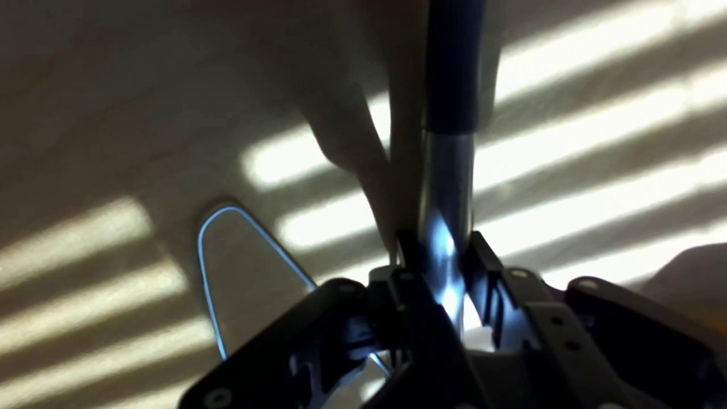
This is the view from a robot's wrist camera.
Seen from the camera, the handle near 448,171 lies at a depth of 144 millimetres.
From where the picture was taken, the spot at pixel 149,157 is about 169 millimetres away.
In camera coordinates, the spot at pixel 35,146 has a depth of 169 millimetres.
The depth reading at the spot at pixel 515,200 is 168 millimetres.
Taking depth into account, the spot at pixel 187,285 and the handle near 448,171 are 128 millimetres apart.
